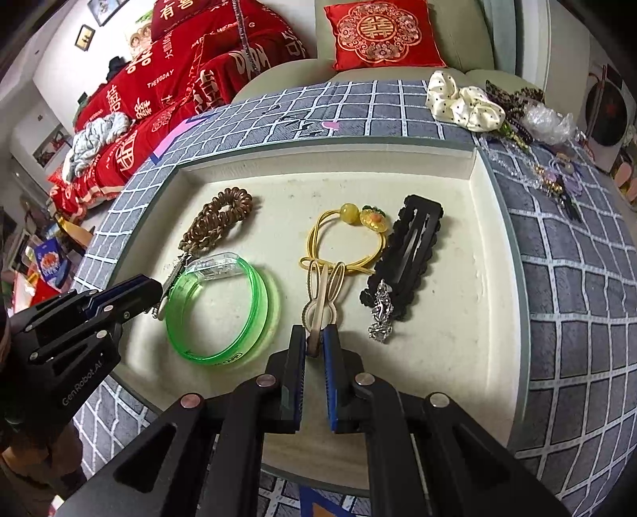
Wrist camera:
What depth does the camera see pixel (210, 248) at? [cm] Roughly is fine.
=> about 19 cm
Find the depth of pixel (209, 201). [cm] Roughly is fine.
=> about 22 cm
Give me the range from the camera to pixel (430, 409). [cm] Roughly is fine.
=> about 6 cm
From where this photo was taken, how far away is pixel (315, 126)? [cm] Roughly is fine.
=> about 24 cm
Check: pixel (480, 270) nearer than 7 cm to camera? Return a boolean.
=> false
